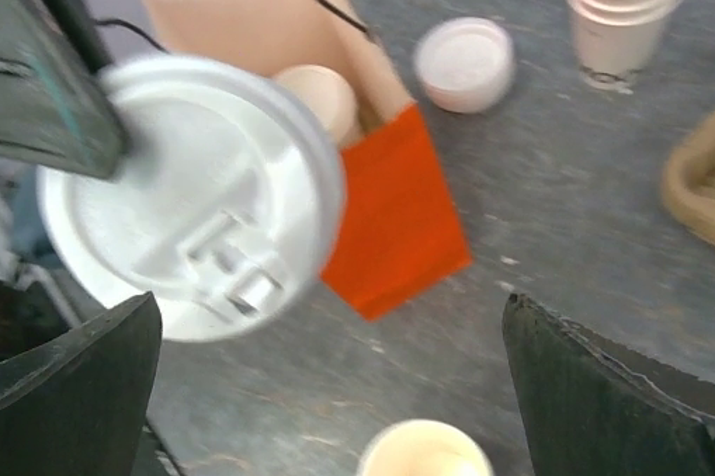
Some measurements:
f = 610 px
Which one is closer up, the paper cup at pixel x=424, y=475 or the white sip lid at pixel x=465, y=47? The paper cup
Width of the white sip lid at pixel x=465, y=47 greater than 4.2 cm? Yep
